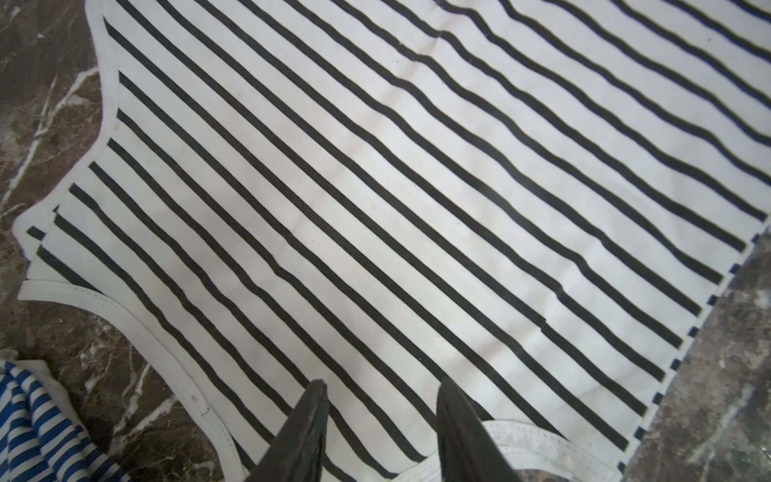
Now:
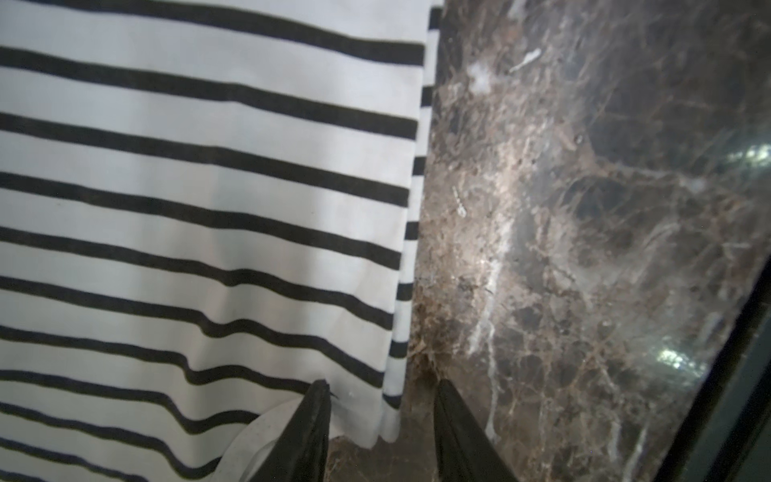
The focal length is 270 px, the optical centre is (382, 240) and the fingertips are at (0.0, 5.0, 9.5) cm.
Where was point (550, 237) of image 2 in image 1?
out of view
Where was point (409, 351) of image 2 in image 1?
[645, 434]
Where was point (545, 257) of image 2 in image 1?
out of view
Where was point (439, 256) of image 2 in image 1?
[695, 382]
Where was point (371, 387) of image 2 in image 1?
[618, 449]
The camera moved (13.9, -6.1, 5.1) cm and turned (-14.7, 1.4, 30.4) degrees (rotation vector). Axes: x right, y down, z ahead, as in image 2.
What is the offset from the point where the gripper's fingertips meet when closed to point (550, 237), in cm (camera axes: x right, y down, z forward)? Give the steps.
In image 1: out of view, so can't triangulate
Depth ~ 8.8 cm
Right of the camera = (x - centre x) * depth / focal length = (550 - 382) * 8.8 / 270 = 5.5 cm
Down from the camera = (y - centre y) * depth / focal length = (237 - 240) * 8.8 / 270 = -0.1 cm
From the fingertips = (right, down, depth) - fingertips = (5.5, -0.1, 8.8) - (0.0, 5.0, 9.5) = (5.5, -5.1, -0.7) cm
Would closing now pinch that exact spot? no
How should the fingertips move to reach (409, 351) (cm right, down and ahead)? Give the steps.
In image 1: (645, 434)
Lens distortion: small
With the camera's turn undone = (645, 434) rotated by (14.7, -1.4, -30.4) degrees = (653, 209)
Disparity in x = 653 - 409 = 244 px
Pixels from centre = 653 - 382 = 271 px
Depth = (focal length * move right - pixels from centre * move ahead) / disparity = (270 * 13.9 - 271 * 5.1) / 244 = (3753 - 1382.1) / 244 = 2370.9 / 244 = 9.7 cm
Right of the camera ~ 1.0 cm
Down from the camera ~ 3.7 cm
From the fingertips = (right, down, depth) - fingertips = (1.0, 3.7, 9.7) - (0.0, 5.0, 9.5) = (1.0, -1.3, 0.2) cm
Would closing now pinch that exact spot? maybe
